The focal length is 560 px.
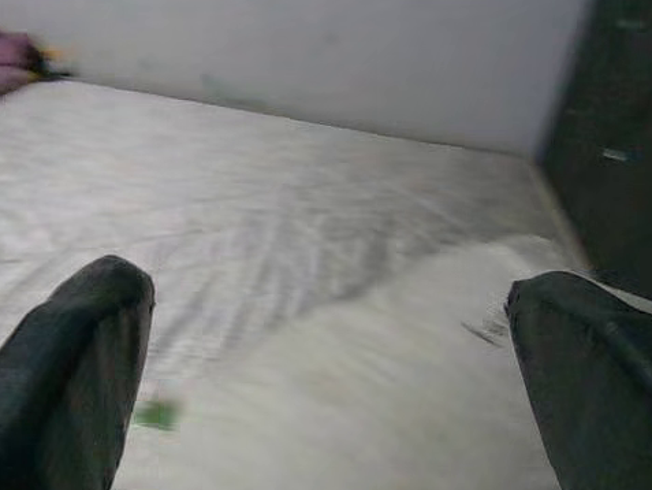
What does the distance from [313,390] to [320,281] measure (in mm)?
405

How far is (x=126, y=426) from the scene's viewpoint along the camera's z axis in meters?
0.088

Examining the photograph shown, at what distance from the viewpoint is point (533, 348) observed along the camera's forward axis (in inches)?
3.92

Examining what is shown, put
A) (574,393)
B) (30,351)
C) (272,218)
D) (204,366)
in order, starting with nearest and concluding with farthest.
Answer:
(30,351) → (574,393) → (204,366) → (272,218)

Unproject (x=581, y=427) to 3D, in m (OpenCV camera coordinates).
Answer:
(0.037, 0.027, 0.083)

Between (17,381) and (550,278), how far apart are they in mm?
84

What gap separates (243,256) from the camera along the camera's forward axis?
0.838m

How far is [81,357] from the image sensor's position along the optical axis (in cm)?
6.6

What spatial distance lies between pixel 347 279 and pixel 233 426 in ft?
1.497

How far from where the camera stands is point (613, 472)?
0.247 feet

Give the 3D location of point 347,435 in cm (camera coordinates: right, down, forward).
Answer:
(1.4, 12.7, 36.8)

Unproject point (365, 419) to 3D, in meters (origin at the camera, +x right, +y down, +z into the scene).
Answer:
(0.027, 0.119, 0.380)

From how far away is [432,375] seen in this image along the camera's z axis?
0.424 metres

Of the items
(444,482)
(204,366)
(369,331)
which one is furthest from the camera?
(204,366)

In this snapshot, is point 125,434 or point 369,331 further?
point 369,331

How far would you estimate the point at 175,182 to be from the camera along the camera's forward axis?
40.34 inches

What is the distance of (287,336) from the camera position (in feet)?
1.593

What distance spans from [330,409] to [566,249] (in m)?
0.732

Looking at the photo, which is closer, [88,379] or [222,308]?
[88,379]

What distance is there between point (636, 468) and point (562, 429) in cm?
1.9

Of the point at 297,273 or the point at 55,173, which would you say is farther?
the point at 55,173

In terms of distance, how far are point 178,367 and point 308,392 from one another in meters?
0.262

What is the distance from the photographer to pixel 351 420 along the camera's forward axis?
0.380m
